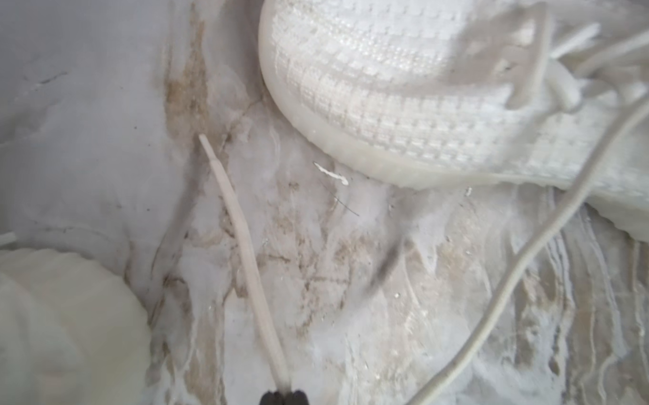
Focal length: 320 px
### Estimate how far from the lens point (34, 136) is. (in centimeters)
12.8 cm

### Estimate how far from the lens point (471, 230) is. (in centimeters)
16.6 cm

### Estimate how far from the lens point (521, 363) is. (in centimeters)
17.2 cm

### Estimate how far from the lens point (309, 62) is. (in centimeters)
11.9 cm

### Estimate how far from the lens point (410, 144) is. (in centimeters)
12.4 cm

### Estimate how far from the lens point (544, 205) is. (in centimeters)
17.2 cm

